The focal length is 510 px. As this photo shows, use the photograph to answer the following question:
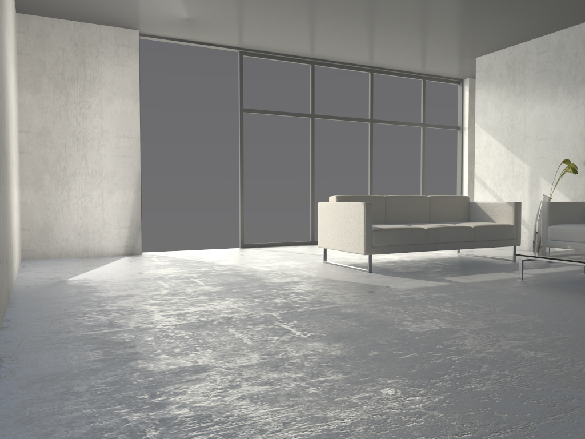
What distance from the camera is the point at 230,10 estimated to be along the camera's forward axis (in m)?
5.04

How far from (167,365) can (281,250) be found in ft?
14.3

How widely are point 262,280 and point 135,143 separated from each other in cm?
271

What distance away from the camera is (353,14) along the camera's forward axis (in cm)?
516

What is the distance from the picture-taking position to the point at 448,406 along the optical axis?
150 cm

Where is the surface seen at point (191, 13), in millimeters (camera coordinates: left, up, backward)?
(1020, 2083, -5125)

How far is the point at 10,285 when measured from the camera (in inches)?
128

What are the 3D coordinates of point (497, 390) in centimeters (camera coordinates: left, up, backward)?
(-66, -55, -163)

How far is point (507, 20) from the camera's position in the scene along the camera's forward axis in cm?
533

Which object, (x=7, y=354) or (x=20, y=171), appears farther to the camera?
(x=20, y=171)

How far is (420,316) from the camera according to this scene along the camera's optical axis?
8.74 ft

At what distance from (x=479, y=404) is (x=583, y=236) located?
3.72 m

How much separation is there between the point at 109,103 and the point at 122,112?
0.16 meters

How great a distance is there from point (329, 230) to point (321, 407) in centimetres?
328

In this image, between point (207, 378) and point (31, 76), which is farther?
point (31, 76)

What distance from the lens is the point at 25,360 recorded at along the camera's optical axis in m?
1.93

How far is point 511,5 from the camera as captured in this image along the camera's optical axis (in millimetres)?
4926

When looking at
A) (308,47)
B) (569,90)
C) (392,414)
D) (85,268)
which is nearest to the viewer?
(392,414)

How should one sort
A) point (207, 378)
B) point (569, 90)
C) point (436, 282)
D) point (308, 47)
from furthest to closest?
point (308, 47), point (569, 90), point (436, 282), point (207, 378)

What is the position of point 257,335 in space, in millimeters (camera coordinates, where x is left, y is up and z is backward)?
(159, -525, -2287)

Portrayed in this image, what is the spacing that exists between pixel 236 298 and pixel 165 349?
1.10m

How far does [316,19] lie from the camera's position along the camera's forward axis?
529 centimetres
